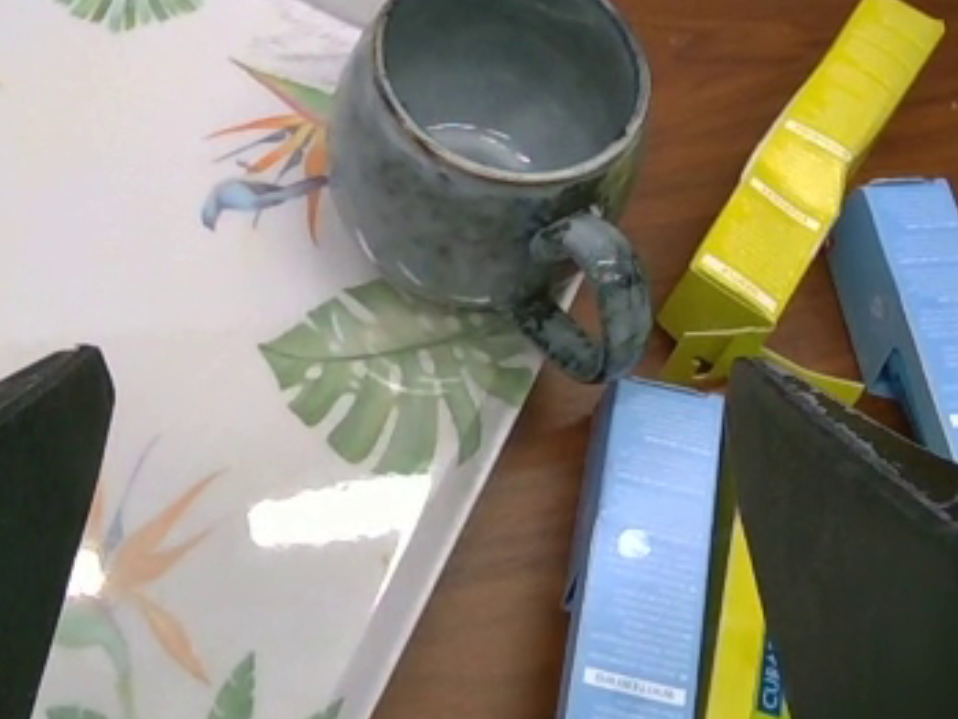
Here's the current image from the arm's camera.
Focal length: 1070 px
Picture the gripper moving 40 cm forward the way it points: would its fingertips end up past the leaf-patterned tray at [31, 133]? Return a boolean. True
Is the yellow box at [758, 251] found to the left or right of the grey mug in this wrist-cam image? Right
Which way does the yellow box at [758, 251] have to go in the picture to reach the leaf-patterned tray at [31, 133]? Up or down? Up
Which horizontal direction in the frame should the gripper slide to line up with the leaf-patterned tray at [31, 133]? Left
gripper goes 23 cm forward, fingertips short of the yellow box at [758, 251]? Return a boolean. False
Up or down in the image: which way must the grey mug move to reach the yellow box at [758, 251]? Down
